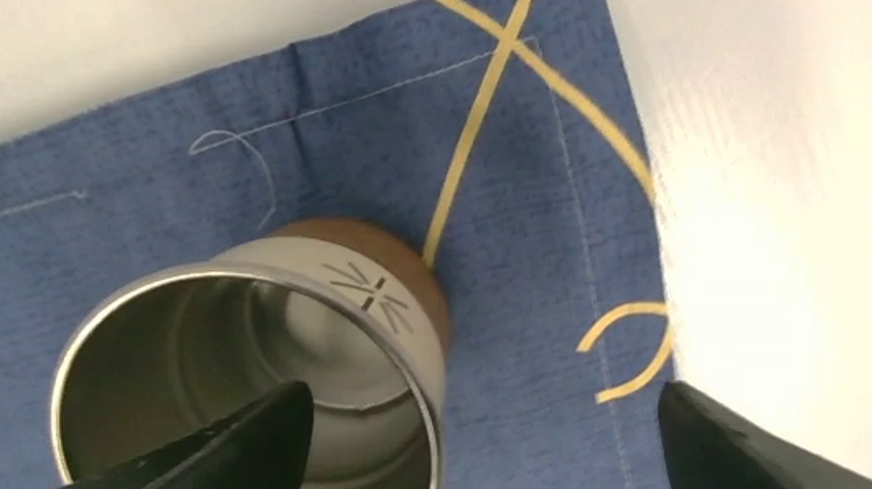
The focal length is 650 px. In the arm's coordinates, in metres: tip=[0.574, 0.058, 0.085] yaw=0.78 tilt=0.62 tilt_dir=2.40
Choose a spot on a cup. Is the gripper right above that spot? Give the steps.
Cup: pixel (355, 348)
Going straight down, the gripper lands at: (491, 324)
Gap right in the picture ≈ -0.043 m
Gap up in the picture ≈ -0.008 m
Picture right, in the arm's axes = (cos(yaw), sin(yaw)) = (cos(0.78), sin(0.78)) = (0.711, 0.703)
Picture up, in the arm's axes = (-sin(yaw), cos(yaw)) = (-0.703, 0.711)
Move = gap right * picture right + gap up * picture up = -0.043 * (0.711, 0.703) + (-0.008) * (-0.703, 0.711) = (-0.025, -0.036) m
Target = tip + move = (0.574, 0.058) + (-0.025, -0.036) = (0.549, 0.022) m
Length of the move = sqrt((-0.025)^2 + (-0.036)^2) = 0.044 m
Lined up (within 0.02 m)? 0.044 >= 0.02, so no
